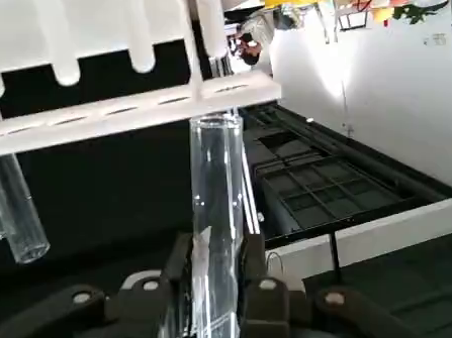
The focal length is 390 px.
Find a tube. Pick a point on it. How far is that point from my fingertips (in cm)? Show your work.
Where the fingertips would meet: at (221, 253), depth: about 15.6 cm
Tube: at (216, 133), depth: about 13.7 cm
Forward = object depth - fingertip depth = 13.7 - 15.6 = -1.9 cm
Right of the fingertips: about -0.1 cm
Down from the fingertips: about -4.8 cm
Distance = sqrt(forward^2 + right^2 + down^2) = sqrt((-1.9)^2 + (-0.1)^2 + (-4.8)^2) = 5.2 cm
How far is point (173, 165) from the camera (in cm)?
142.5
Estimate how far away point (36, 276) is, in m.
1.382
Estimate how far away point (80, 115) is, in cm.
21.3
